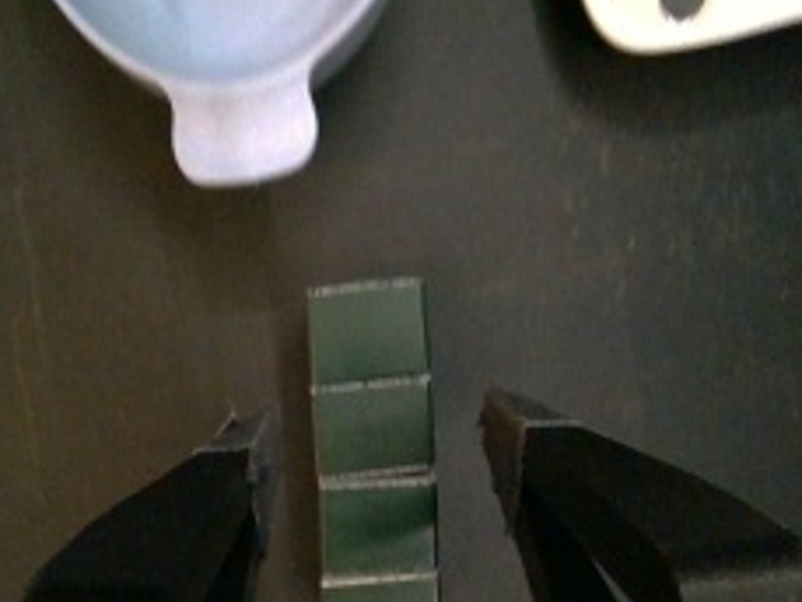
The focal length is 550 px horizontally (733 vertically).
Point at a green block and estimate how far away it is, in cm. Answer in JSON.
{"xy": [362, 330], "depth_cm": 14.3}
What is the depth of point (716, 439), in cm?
18.9
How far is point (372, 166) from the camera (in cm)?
18.9
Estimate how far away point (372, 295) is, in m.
0.143
